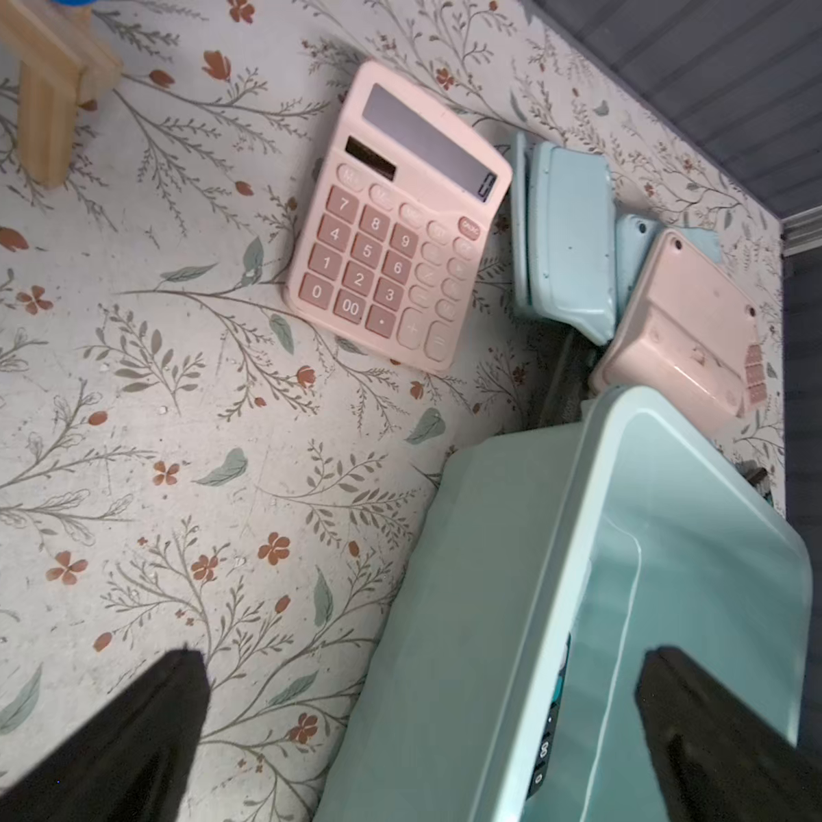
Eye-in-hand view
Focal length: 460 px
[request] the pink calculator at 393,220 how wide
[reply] Measured across, the pink calculator at 393,220 comes to 11.9 centimeters.
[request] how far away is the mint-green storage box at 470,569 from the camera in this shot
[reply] The mint-green storage box at 470,569 has a depth from the camera of 23.0 centimeters.
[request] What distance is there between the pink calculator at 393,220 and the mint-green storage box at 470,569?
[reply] As the crow flies, the pink calculator at 393,220 to the mint-green storage box at 470,569 is 19.8 centimeters.
